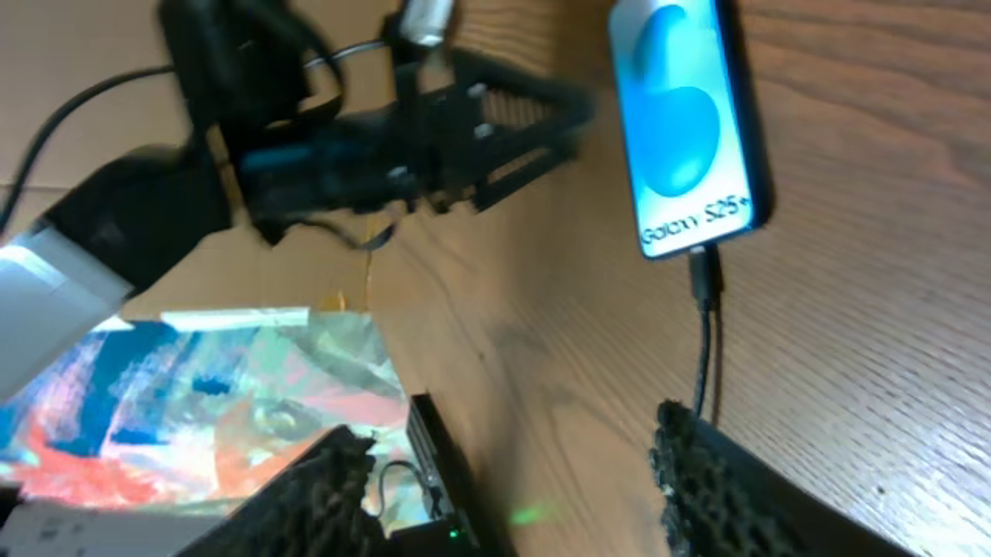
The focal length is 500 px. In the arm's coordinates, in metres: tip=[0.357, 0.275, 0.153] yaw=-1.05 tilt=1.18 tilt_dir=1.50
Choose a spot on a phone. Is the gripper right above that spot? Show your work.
Phone: at (697, 153)
Spot straight below the gripper: (926, 407)
Error right in the picture ≈ -0.076 m
Error up in the picture ≈ 0.111 m
Picture right, in the arm's axes = (cos(yaw), sin(yaw)) = (cos(-1.05), sin(-1.05)) = (0.498, -0.867)
Picture up, in the arm's axes = (-sin(yaw), cos(yaw)) = (0.867, 0.498)
Move = error right * picture right + error up * picture up = -0.076 * (0.498, -0.867) + 0.111 * (0.867, 0.498) = (0.058, 0.121) m
Target = tip + move = (0.357, 0.275) + (0.058, 0.121) = (0.415, 0.396) m
Distance to move = sqrt(0.058^2 + 0.121^2) = 0.134 m
Lined up (within 0.02 m)? 0.134 >= 0.02, so no
